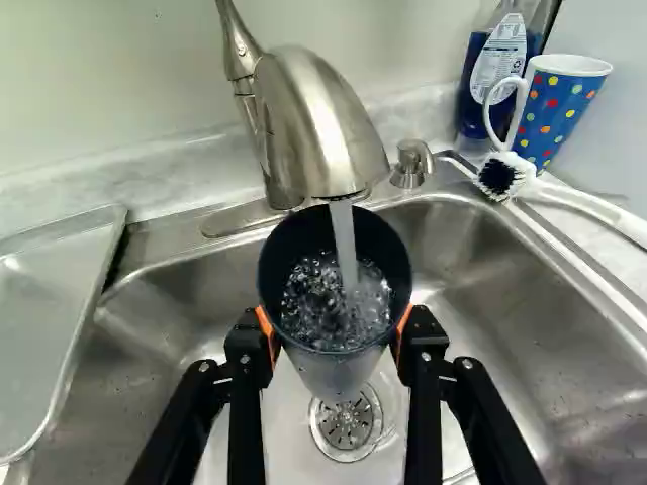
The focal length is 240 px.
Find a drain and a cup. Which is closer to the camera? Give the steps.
Drain: pixel (345, 428), depth ~ 36.3 cm
Cup: pixel (560, 85), depth ~ 26.9 cm
Compare the depths: 26.9 < 36.3
Closer to the camera: cup
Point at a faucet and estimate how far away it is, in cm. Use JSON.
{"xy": [317, 146], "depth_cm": 10.6}
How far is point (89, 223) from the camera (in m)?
0.362
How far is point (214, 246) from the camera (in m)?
0.336
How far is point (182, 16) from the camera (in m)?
0.269
